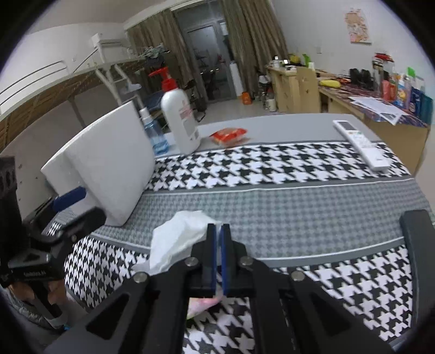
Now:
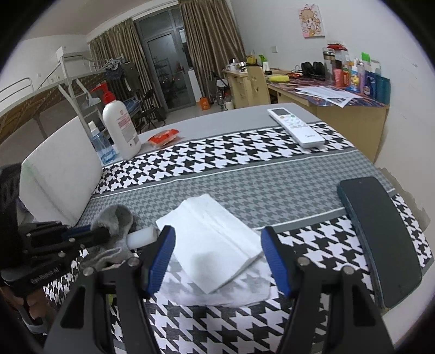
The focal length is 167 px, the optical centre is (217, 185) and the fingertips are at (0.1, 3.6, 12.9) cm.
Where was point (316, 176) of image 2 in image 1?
[384, 203]
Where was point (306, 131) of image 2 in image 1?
[375, 154]
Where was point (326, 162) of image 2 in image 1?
[391, 189]
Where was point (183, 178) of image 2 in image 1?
[263, 188]
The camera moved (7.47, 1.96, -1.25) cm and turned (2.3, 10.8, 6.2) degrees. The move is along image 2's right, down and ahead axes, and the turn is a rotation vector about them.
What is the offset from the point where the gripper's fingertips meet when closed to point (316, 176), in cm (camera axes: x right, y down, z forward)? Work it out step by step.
In image 1: (384, 203)
Lens distortion: noticeable, but triangulation still works here
Without the rotation = (384, 203) rotated by (-2.3, -10.8, -6.2) degrees = (332, 193)
Disparity in y = 193 - 176 = 17 px
Pixels from centre = 193 - 185 = 8 px
Depth = (focal length * move down - pixels from centre * move ahead) / disparity = (167 * 1.96 - 8 * (-1.25)) / 17 = (327.32 - (-10)) / 17 = 337.32 / 17 = 19.8 cm
Right of the camera: about 13.4 cm
Down from the camera: about -1.3 cm
From the fingertips = (right, down, depth) - fingertips = (13.4, -1.3, 19.8) - (0.1, 3.6, 12.9) = (13.3, -4.9, 6.9) cm
Is that point where the fingertips would close? no
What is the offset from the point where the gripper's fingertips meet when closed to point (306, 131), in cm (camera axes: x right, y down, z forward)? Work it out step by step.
In image 1: (375, 154)
Lens distortion: too large to triangulate
Depth by eye: about 25.5 cm
Right of the camera: about 15.8 cm
Down from the camera: about -9.5 cm
From the fingertips = (right, down, depth) - fingertips = (15.8, -9.5, 25.5) - (0.1, 3.6, 12.9) = (15.7, -13.1, 12.6) cm
Is that point where the fingertips would close? no
